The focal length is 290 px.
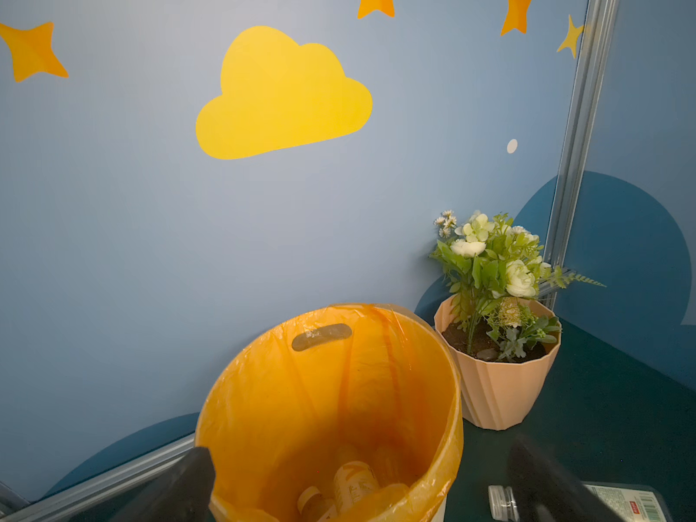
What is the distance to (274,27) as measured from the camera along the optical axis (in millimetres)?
369

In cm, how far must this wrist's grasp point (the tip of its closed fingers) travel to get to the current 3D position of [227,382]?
28.2

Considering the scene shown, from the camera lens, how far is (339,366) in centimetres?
42.5

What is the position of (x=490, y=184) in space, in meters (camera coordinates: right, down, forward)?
(0.286, -0.139, 0.592)

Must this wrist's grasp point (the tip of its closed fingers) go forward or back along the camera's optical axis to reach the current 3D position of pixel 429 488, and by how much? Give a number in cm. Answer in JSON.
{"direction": "forward", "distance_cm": 10.8}

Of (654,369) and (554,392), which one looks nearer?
(554,392)

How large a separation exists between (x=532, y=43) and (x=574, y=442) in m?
0.638

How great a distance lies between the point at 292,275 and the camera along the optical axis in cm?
49.0

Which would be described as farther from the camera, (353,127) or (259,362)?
(353,127)

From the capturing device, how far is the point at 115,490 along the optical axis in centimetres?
45.2

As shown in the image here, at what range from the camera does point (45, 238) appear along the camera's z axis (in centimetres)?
34.8

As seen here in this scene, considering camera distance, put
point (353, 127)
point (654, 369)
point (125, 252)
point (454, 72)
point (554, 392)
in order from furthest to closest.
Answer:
point (654, 369), point (554, 392), point (454, 72), point (353, 127), point (125, 252)

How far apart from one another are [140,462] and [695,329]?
1.009 metres

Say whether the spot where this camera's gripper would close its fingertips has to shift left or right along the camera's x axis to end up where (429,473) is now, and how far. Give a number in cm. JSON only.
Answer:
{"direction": "right", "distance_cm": 5.9}

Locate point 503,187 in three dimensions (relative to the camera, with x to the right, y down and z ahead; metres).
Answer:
(0.320, -0.137, 0.609)

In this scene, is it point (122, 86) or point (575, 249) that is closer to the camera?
point (122, 86)

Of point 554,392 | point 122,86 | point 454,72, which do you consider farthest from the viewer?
point 554,392

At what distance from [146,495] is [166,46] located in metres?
0.402

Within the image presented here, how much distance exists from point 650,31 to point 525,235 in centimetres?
39.3

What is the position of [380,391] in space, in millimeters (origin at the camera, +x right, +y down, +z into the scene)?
(50, 187, 430)

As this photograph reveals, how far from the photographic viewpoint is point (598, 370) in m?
0.578

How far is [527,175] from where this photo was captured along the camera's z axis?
2.050ft

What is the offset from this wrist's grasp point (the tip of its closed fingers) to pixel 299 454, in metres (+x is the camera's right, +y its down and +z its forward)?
(-0.075, 0.219, 0.341)

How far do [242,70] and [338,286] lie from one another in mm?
322

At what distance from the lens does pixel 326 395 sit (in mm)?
441

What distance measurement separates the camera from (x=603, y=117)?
586 mm

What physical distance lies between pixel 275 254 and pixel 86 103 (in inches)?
10.04
